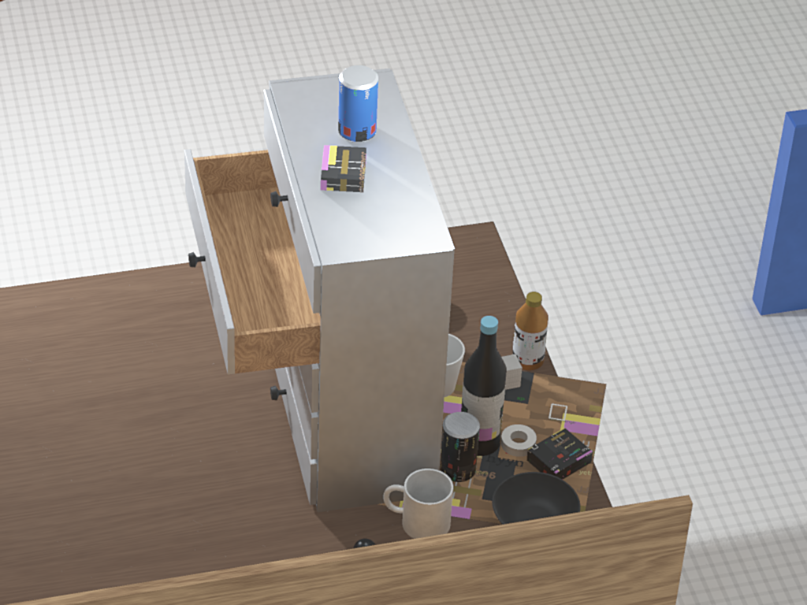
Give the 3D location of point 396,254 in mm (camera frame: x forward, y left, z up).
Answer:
(4035, 11, 78)

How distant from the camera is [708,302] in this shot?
5781 mm

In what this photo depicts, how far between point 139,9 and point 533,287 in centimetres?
145.0

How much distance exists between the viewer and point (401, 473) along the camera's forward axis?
4.39 m

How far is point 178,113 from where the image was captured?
20.420 feet

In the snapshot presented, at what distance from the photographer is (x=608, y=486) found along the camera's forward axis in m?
5.33

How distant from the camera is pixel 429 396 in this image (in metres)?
4.27

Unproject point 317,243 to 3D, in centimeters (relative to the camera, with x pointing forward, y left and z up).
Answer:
(404.8, 14.0, 9.6)

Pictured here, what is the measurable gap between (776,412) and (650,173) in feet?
2.79

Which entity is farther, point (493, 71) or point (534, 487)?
point (493, 71)

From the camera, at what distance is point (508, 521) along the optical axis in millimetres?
4396

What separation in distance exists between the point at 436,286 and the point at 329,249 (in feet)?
0.64

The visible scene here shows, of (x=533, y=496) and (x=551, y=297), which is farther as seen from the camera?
(x=551, y=297)

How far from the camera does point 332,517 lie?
4.40 m

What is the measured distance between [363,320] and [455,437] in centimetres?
38.5

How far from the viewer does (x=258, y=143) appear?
614.8 centimetres

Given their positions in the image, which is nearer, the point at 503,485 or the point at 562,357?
the point at 503,485
